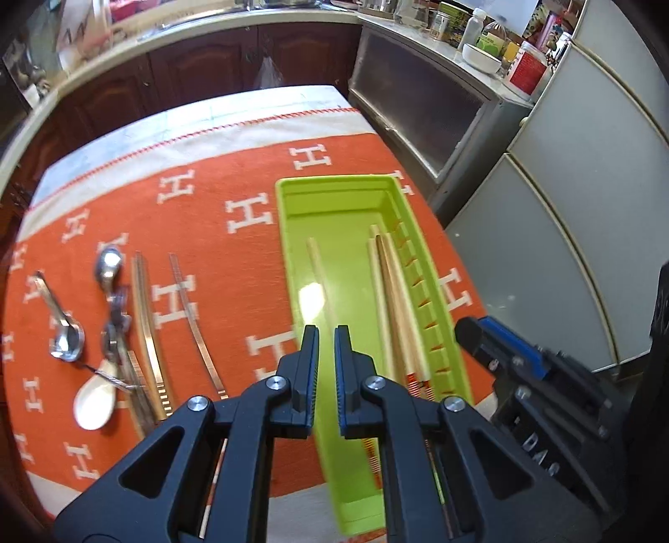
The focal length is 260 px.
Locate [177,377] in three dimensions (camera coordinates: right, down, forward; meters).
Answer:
(-0.129, 0.099, 0.177)

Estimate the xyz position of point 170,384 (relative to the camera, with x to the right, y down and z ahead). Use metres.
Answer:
(-0.135, 0.105, 0.171)

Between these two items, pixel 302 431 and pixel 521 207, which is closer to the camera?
pixel 302 431

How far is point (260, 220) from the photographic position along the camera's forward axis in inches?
10.17

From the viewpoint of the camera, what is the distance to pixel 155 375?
0.17 meters

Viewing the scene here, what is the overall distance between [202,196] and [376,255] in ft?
0.67

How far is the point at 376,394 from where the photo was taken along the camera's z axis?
0.07 metres

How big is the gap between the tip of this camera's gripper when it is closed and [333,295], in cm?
9.8

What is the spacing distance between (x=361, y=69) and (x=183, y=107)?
71.8cm

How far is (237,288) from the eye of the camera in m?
0.22

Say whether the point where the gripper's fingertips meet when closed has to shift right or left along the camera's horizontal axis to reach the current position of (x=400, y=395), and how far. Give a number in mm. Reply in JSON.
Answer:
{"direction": "right", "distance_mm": 23}

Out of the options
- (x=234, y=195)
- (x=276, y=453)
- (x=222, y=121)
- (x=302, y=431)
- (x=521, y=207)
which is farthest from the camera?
(x=521, y=207)

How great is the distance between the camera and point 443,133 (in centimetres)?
58.1

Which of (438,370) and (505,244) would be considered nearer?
(438,370)

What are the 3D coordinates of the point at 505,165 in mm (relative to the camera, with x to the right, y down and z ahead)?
(407, -223, 458)

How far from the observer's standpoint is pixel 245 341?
20.2 cm

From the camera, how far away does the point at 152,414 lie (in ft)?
0.50

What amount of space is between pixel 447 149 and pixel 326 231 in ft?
1.75

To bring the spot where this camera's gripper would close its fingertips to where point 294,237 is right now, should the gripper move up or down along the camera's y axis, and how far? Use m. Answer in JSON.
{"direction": "up", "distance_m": 0.059}

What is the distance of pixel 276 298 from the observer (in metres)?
0.22

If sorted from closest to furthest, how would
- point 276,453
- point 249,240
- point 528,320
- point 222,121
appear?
1. point 276,453
2. point 249,240
3. point 222,121
4. point 528,320

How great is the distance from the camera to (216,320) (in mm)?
206

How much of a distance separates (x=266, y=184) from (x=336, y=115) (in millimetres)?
194

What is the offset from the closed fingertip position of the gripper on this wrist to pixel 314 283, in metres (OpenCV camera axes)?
(-0.012, -0.015, 0.101)

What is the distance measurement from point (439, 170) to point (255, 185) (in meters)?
0.57

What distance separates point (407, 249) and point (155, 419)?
0.28 meters

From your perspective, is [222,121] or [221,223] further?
[222,121]
